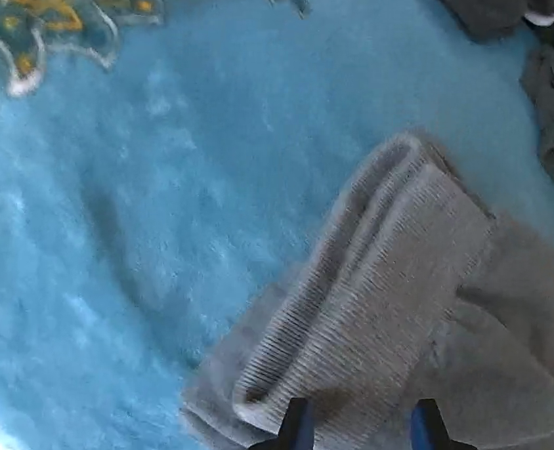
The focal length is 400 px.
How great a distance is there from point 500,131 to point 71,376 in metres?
0.323

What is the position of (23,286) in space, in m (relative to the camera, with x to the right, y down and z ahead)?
(-0.093, 0.017, 0.123)

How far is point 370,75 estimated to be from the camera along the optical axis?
22.8 centimetres

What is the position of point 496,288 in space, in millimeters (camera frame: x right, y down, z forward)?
(92, 25, 149)

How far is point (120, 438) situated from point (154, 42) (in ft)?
0.550

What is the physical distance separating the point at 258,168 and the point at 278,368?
87 mm

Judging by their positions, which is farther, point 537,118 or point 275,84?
point 537,118

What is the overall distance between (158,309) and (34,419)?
0.064 m

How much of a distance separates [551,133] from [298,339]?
0.317m

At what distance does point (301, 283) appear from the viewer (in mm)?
142

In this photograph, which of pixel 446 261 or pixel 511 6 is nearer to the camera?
pixel 446 261

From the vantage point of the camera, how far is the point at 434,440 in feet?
0.264

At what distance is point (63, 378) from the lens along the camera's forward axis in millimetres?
121

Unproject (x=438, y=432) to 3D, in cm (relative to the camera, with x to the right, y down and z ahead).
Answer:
(3.9, 5.1, 8.4)

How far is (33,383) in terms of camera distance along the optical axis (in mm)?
116

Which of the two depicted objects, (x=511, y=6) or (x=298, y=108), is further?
(x=511, y=6)

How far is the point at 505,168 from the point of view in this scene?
27.0 cm

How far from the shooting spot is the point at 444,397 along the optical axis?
12.9 cm

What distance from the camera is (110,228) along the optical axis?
0.143 meters

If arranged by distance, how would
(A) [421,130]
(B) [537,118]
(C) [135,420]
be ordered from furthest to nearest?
(B) [537,118], (A) [421,130], (C) [135,420]

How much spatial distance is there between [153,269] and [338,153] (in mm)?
106

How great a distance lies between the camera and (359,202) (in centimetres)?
15.6

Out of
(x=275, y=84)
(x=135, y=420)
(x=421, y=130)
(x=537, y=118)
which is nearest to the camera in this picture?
(x=135, y=420)
